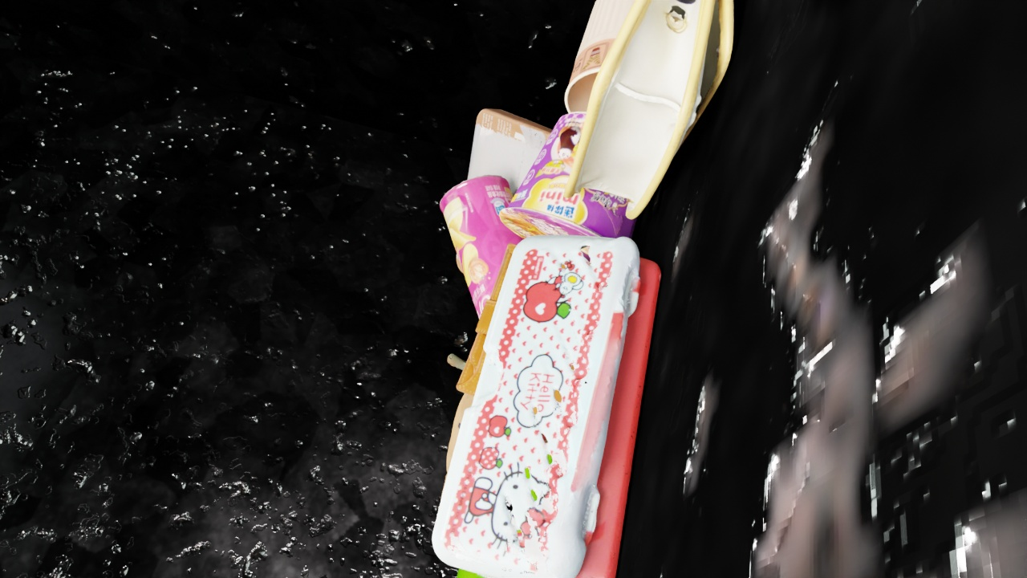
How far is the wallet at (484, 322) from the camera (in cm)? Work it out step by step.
Edge pixels: (513, 247), (456, 389)
True size ≈ 12.2 cm
Apparent size = √((513 - 456)² + (389 - 247)²) = 153 px
Focal length ≈ 740 px
Distance = focal length · true size / apparent size = 740 · 12.2 / 153 = 59.0 cm
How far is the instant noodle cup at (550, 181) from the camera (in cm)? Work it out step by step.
Edge pixels: (500, 220), (634, 221)
True size ≈ 10.8 cm
Apparent size = √((634 - 500)² + (221 - 220)²) = 134 px
Distance = focal length · true size / apparent size = 740 · 10.8 / 134 = 59.6 cm
